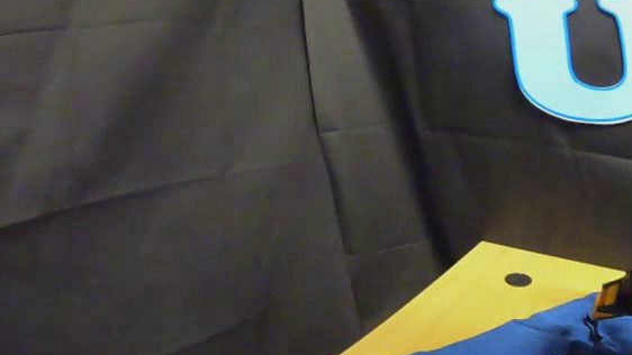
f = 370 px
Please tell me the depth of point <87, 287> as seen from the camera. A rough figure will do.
58cm.
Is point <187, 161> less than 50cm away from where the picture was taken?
No.
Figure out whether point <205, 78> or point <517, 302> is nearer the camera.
Point <517, 302>.
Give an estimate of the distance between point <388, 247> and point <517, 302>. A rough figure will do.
46cm.
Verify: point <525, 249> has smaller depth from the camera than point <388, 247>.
Yes.
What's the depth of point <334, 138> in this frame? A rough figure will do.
89cm.
